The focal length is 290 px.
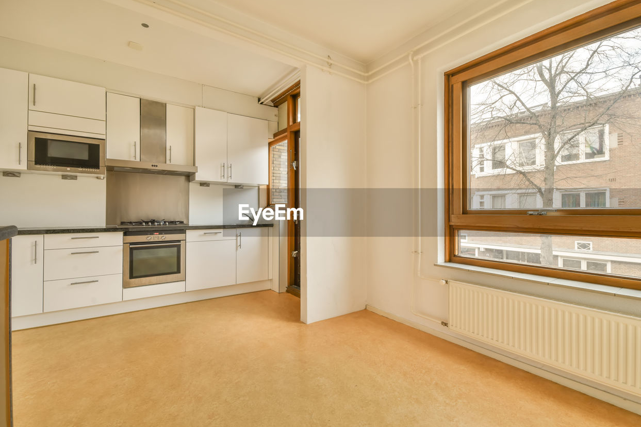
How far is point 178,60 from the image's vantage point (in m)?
3.31

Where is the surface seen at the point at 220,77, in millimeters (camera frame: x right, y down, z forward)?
(-1284, -1751, 3736)

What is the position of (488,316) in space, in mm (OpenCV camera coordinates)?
(1261, 776, 2174)

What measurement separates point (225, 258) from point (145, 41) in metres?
2.57

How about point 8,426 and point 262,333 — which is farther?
point 262,333

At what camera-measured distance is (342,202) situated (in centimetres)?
326

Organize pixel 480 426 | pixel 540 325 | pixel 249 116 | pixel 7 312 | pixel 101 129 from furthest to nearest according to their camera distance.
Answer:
pixel 249 116
pixel 101 129
pixel 540 325
pixel 480 426
pixel 7 312

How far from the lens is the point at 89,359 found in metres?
2.28

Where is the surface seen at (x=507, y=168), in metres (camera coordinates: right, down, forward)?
(1.50, -0.36, 2.32)

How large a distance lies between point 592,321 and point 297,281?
3.16 metres

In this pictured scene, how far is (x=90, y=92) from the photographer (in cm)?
319

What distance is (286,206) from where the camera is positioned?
421cm

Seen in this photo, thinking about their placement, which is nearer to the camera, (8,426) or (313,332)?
(8,426)

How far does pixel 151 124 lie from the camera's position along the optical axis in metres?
3.64

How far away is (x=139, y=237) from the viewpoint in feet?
10.8

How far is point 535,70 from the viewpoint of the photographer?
7.10 feet

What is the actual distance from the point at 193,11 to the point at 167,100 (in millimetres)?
1692

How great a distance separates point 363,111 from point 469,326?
2.47m

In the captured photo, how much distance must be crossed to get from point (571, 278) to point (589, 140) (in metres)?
0.92

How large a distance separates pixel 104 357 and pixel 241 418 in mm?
1436

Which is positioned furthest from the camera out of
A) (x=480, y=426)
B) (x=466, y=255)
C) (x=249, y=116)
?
(x=249, y=116)

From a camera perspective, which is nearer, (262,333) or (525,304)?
(525,304)

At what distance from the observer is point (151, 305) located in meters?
3.48
